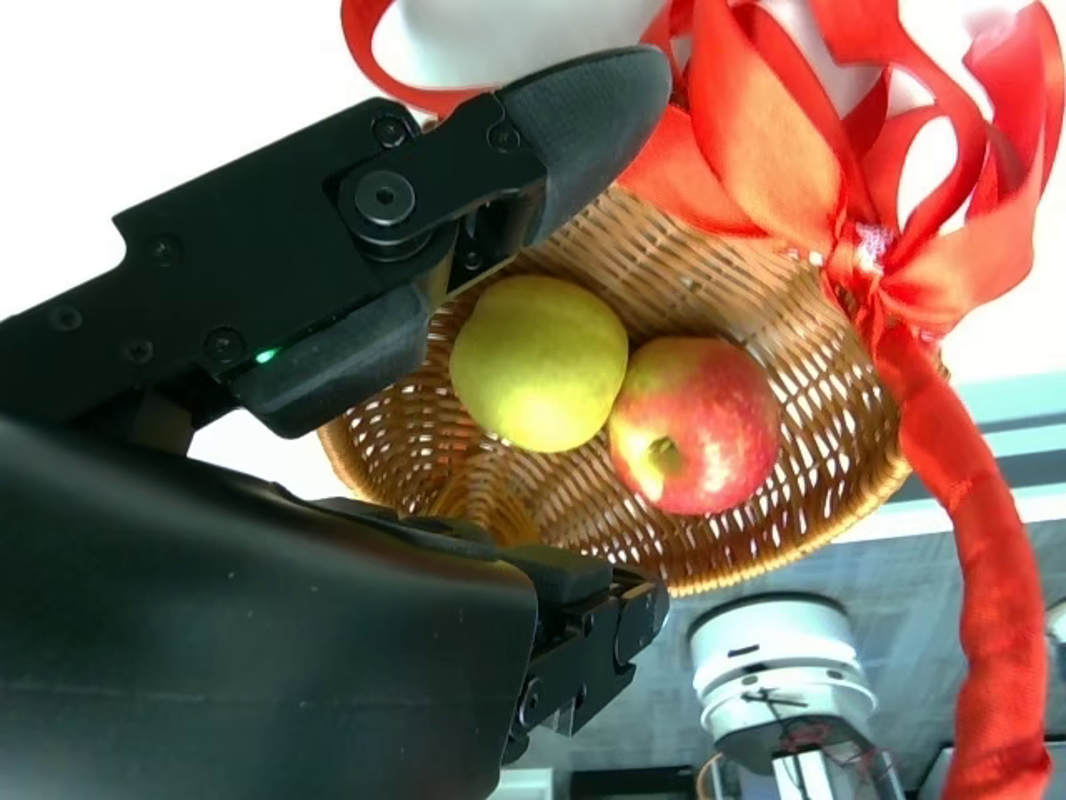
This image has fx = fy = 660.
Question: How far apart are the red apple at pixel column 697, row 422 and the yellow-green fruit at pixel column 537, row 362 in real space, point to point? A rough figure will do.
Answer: About 6 cm

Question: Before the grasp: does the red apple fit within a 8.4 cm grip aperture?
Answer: Yep

